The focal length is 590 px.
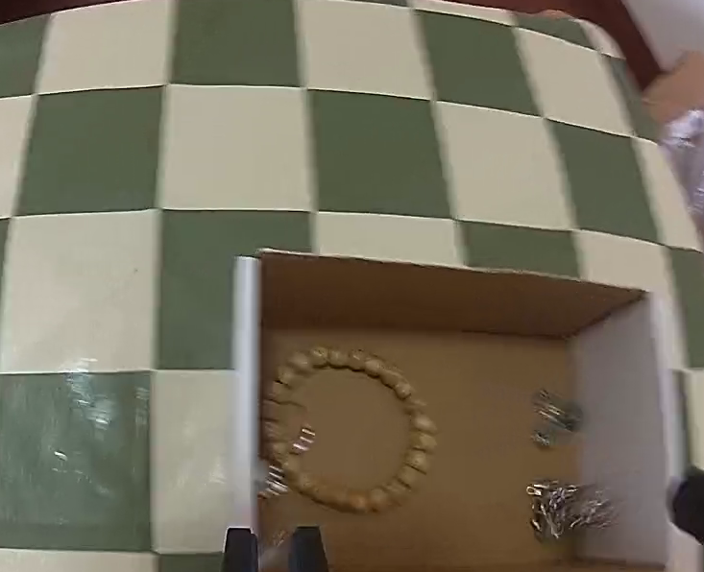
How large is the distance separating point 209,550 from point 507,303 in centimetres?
16.4

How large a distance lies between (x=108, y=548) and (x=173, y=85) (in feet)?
0.77

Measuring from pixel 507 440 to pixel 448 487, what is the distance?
0.04 m

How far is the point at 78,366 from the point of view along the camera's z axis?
0.24 meters

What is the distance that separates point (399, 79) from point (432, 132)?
0.132 feet

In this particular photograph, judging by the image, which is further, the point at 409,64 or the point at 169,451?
the point at 409,64

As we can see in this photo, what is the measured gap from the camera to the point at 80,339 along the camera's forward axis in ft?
0.79

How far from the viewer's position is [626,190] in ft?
1.14

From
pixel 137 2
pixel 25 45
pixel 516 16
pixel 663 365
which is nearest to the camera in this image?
pixel 663 365

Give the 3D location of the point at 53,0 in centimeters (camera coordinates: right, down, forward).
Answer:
(-47.8, -51.6, 83.4)

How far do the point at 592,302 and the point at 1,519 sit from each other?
0.905 ft

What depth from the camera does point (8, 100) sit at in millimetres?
275

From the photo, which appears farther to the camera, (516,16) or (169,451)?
(516,16)

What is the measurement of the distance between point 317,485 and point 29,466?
0.13m

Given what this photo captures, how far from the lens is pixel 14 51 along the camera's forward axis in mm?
287

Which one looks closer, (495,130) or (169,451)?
(169,451)

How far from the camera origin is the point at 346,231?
28.7 centimetres

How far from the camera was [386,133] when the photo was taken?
31.5 centimetres

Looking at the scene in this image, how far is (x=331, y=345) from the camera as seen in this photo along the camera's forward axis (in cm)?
26.3

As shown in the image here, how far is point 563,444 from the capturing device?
0.901 feet

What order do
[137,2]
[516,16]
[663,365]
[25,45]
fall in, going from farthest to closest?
[516,16], [137,2], [25,45], [663,365]

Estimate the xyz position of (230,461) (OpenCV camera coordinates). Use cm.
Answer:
(-5.1, 7.4, 23.7)

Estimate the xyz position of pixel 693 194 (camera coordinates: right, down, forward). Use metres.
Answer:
(0.531, -0.162, 0.798)
